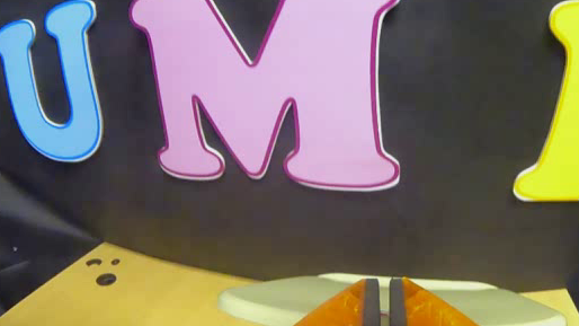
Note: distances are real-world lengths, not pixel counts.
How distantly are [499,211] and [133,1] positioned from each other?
0.585 m

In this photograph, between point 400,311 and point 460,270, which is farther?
point 460,270

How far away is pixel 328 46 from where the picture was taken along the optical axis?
0.369 m

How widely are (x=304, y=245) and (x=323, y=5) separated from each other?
1.287 feet

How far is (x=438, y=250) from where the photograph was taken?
48.3cm

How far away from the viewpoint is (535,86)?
0.317 meters

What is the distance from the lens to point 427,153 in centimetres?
40.1

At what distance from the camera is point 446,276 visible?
0.509 meters

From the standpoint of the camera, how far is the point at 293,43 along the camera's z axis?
1.241 feet

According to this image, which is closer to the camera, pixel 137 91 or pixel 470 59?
pixel 470 59

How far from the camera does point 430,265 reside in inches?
19.83

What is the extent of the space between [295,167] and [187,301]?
17.33 inches

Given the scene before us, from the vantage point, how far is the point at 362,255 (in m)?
0.529

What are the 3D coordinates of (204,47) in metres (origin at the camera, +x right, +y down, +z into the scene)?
(-0.109, -0.153, 0.413)

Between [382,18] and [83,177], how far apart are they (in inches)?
24.66

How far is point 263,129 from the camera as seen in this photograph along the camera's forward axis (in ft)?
1.463

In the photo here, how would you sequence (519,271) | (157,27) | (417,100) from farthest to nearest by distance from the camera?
1. (519,271)
2. (157,27)
3. (417,100)

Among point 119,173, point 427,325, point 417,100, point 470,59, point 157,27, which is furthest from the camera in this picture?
point 119,173

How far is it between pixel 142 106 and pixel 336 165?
29.3 cm

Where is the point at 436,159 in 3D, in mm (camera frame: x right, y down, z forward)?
(172, -3, 402)

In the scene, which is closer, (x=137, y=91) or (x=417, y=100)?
(x=417, y=100)

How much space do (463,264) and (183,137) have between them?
1.512 ft

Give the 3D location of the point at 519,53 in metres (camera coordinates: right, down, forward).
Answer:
(0.237, -0.129, 0.306)
